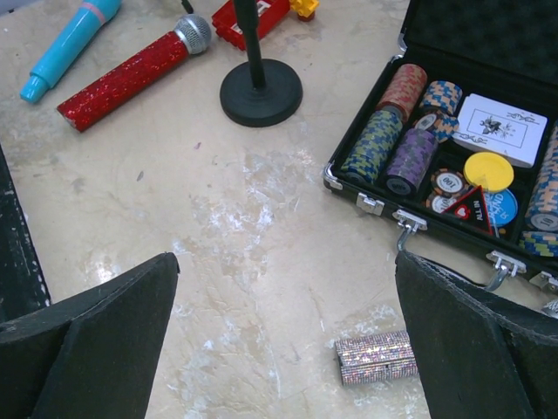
Input: So which is further, the silver microphone near 376,359 or the point at 78,250? Reply in plain English.
Output: The point at 78,250, by depth.
Input: What's the camera's distance to the point at 152,119, in meters? Reply in plain English.
Output: About 0.51 meters.
Input: Say how far the point at 152,119 is from the silver microphone near 376,359. Give it in meters. Reply in plain English.
Output: They're about 0.40 meters apart.
